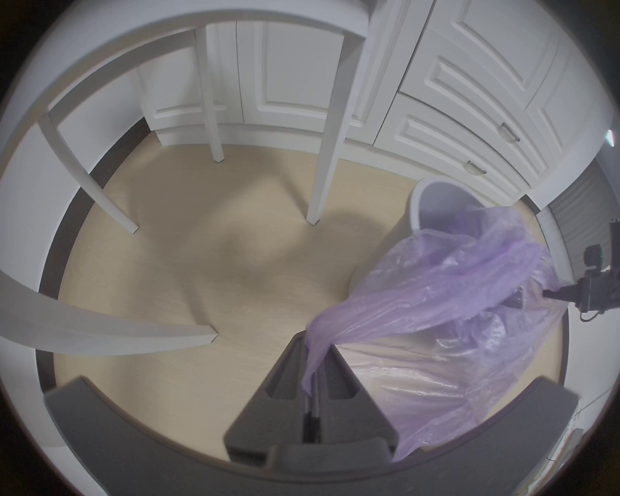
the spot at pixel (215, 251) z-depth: 13.3 inches
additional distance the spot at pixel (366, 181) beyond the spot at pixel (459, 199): 12.1 inches
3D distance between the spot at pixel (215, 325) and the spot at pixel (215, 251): 6.1 inches
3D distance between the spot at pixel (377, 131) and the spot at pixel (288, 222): 14.6 inches
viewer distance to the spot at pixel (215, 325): 10.9 inches
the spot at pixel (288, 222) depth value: 15.4 inches
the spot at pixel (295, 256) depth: 14.1 inches
